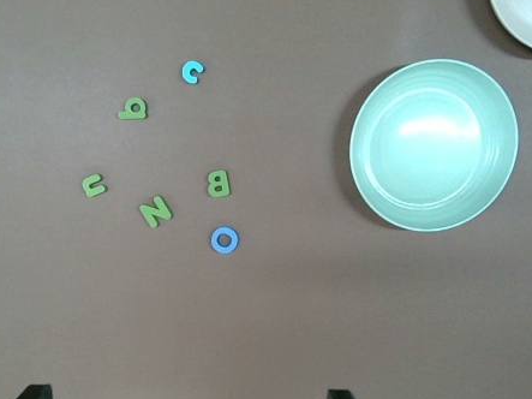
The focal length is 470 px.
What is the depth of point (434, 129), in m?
0.555
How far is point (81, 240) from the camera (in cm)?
58.4
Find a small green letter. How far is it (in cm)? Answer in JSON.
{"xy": [150, 213], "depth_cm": 57.6}
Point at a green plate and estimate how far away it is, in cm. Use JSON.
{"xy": [434, 143], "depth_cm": 55.8}
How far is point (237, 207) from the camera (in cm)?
57.8
